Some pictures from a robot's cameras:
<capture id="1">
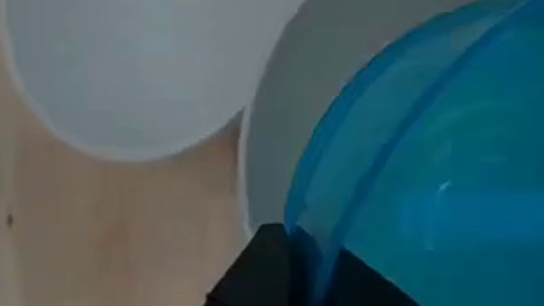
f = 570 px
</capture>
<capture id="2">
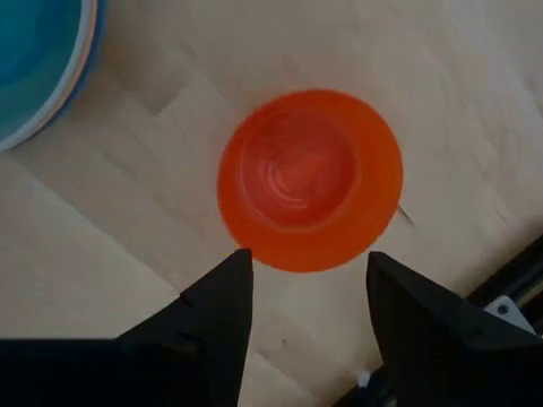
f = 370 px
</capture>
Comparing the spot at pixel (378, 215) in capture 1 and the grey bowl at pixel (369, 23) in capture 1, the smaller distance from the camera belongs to the spot at pixel (378, 215) in capture 1.
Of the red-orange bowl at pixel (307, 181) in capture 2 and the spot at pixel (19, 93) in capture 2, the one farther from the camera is the red-orange bowl at pixel (307, 181) in capture 2.
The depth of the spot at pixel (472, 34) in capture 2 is 10.3 inches.
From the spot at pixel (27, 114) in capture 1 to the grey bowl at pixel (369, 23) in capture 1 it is 9.1 inches.
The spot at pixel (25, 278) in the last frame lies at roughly 10.4 inches from the camera.
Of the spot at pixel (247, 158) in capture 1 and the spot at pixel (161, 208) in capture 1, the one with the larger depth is the spot at pixel (161, 208) in capture 1.
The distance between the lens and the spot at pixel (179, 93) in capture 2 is 9.6 inches.
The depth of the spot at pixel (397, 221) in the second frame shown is 11.7 inches.
